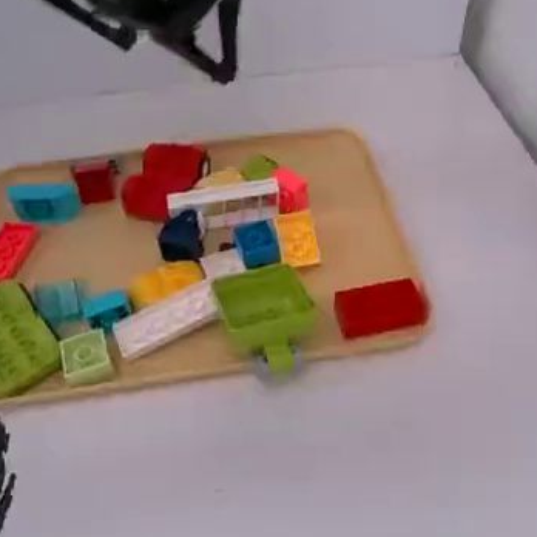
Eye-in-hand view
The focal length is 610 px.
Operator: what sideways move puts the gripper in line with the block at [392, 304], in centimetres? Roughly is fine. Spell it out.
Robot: Right by eight centimetres
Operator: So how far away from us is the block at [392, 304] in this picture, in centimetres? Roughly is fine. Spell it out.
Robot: Forty-six centimetres
